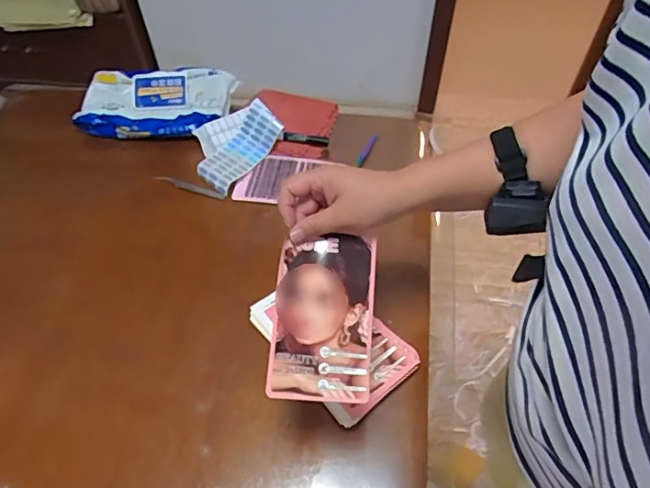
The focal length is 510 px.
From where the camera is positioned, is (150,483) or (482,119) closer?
(150,483)

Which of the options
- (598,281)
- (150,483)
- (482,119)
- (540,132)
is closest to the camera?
(598,281)

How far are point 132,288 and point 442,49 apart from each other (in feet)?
5.139

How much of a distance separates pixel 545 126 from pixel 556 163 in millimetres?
42

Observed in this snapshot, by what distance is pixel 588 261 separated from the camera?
1.107 ft

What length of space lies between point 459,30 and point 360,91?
2.008 feet

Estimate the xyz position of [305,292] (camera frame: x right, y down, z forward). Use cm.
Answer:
(-2.0, 4.8, 51.5)

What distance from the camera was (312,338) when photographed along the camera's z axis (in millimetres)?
505

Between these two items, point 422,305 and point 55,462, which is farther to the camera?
point 422,305

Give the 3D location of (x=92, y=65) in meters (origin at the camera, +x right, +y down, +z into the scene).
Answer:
(-0.947, -0.726, 2.084)

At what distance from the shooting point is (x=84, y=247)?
0.772 m

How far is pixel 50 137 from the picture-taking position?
2.978 feet

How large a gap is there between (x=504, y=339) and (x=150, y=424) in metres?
1.198

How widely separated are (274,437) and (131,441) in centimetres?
17.0

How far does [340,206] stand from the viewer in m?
0.510

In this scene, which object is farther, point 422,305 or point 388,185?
point 422,305

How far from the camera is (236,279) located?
2.403 feet

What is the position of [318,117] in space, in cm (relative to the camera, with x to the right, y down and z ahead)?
(-1.2, -22.4, 91.1)

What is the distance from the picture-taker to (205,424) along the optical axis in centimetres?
61.5

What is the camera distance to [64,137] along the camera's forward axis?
92.1 cm

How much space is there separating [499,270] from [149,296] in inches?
50.52

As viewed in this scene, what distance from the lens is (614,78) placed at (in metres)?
0.334

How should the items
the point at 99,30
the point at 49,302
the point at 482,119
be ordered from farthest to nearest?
the point at 482,119 → the point at 99,30 → the point at 49,302
